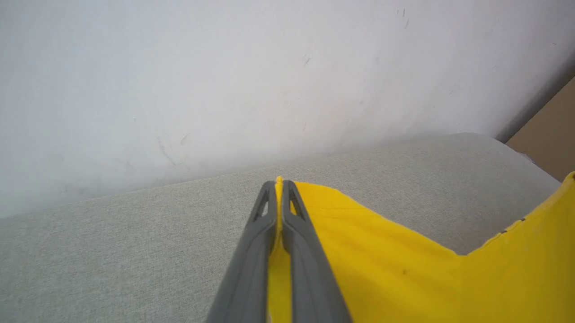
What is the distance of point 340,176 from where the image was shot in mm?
351

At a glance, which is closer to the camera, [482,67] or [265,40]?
[265,40]

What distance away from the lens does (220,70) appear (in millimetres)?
311

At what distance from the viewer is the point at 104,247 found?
22.0 cm

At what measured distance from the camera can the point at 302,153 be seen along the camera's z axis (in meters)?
0.499

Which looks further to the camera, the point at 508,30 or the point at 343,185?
the point at 508,30

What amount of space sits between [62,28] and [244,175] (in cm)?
26.3

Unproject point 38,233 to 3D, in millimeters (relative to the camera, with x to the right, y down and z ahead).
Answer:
(-263, 84, 223)

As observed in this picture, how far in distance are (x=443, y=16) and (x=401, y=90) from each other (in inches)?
5.61

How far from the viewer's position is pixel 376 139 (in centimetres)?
55.9

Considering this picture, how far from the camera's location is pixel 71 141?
1.025ft

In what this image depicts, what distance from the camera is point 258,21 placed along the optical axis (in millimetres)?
283

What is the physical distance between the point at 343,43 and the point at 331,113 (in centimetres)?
13.3

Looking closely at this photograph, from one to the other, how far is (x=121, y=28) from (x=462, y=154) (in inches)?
24.57

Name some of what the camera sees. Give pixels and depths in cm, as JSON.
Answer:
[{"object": "white wall", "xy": [224, 67], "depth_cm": 31.1}]

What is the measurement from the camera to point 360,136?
529 mm

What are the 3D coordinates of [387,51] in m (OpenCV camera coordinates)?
(0.176, -0.180, 0.385)

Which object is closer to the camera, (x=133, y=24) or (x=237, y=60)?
(x=133, y=24)
